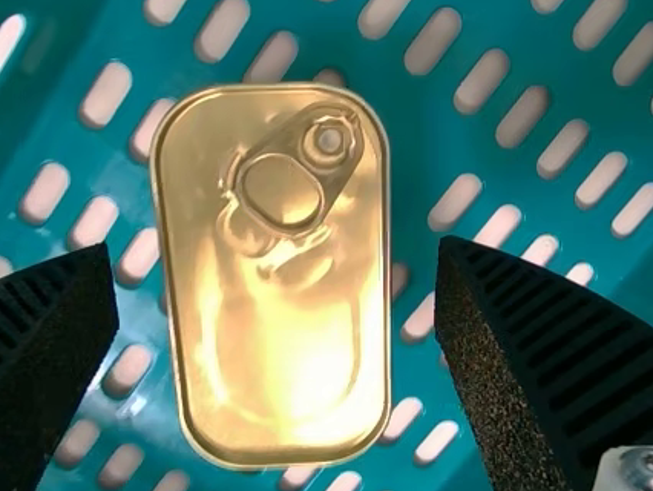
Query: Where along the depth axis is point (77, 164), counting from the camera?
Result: 186 mm
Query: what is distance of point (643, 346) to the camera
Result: 93 mm
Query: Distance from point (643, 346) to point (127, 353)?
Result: 164 mm
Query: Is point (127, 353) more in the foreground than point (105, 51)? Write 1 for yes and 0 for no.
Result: 0
